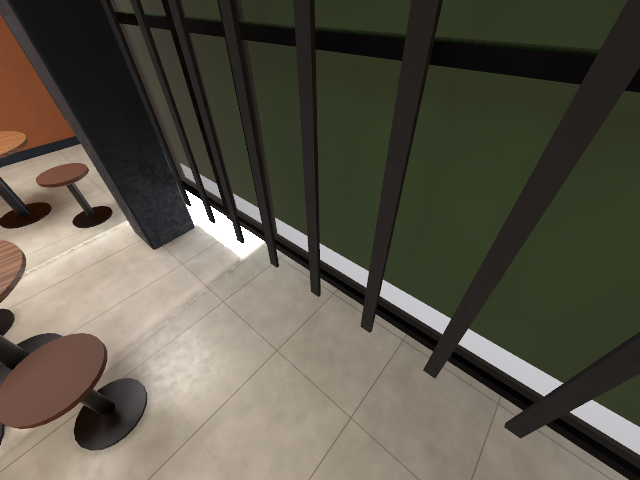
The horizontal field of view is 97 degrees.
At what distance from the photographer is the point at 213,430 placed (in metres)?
1.522

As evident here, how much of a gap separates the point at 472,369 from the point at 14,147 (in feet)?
12.775

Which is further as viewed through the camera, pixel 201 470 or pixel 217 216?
pixel 217 216

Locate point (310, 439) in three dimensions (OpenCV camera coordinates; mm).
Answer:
(-50, 1059, 1486)

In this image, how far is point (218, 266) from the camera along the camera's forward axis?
2409 millimetres

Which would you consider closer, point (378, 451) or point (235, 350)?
point (378, 451)

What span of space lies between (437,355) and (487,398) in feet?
2.574

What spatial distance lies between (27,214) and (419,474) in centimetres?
415.6

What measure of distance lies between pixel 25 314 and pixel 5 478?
1.131 meters

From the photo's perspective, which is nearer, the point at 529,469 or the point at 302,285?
the point at 529,469

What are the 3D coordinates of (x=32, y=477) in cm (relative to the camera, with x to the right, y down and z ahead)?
(-142.5, 117.7, 138.7)

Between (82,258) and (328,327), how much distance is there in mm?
2294

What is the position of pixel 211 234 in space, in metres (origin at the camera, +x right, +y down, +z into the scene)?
(-1.054, -0.053, 2.719)

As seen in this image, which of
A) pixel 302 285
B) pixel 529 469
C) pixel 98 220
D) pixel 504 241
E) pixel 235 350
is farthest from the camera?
pixel 98 220

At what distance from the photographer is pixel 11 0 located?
1.388m

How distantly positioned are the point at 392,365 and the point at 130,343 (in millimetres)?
1751

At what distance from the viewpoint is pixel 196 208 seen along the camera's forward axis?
9.974 ft

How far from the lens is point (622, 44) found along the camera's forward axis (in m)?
0.442

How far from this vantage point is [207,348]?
1866 millimetres

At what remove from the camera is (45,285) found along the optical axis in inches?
89.87

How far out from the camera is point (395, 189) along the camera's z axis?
0.870 metres

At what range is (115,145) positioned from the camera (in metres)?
1.979

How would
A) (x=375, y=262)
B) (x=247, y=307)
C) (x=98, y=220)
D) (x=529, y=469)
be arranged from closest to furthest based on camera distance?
(x=375, y=262), (x=529, y=469), (x=247, y=307), (x=98, y=220)
